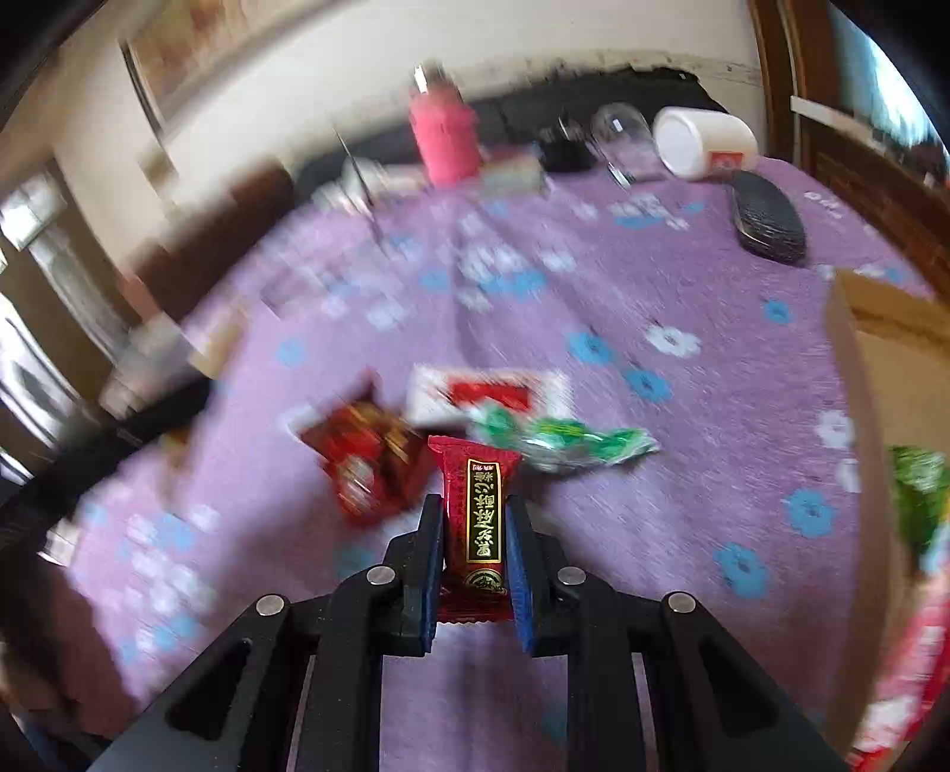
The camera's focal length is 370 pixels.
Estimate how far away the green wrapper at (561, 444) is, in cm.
15.1
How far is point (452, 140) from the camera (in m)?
0.376
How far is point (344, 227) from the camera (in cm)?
45.1
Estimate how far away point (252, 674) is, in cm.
4.4
